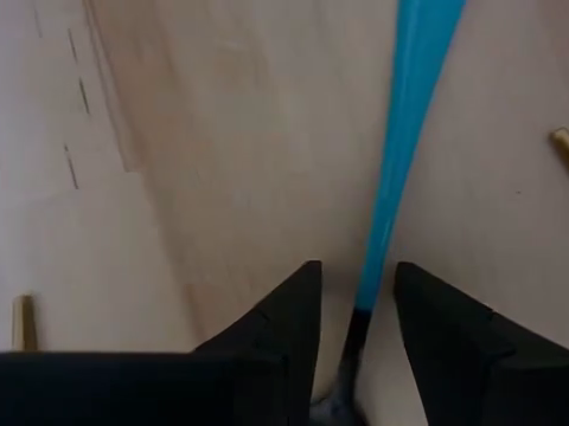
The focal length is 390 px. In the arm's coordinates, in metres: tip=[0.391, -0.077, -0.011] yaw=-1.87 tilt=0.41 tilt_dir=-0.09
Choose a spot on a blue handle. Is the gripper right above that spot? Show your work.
Blue handle: at (416, 31)
Going straight down, the gripper lands at: (366, 283)
Error right in the picture: about 0.015 m
Error up in the picture: about 0.068 m
Picture right, in the arm's axes = (cos(yaw), sin(yaw)) = (cos(-1.87), sin(-1.87)) = (-0.295, -0.956)
Picture up, in the arm's axes = (-sin(yaw), cos(yaw)) = (0.956, -0.295)
Move = error right * picture right + error up * picture up = 0.015 * (-0.295, -0.956) + 0.068 * (0.956, -0.295) = (0.061, -0.034) m
Goal = tip + move = (0.391, -0.077) + (0.061, -0.034) = (0.452, -0.111) m
Distance to move = sqrt(0.061^2 + (-0.034)^2) = 0.070 m
Lined up (within 0.02 m)? 0.070 >= 0.02, so no
